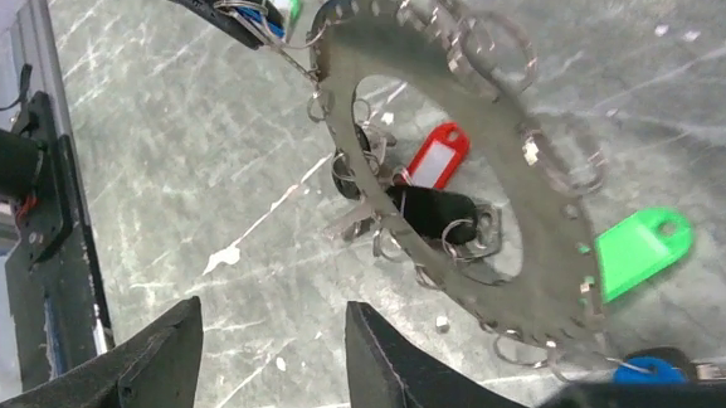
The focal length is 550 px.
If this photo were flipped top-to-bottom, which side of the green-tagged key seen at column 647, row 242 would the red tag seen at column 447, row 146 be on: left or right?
Left

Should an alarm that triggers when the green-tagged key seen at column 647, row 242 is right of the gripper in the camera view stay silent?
No

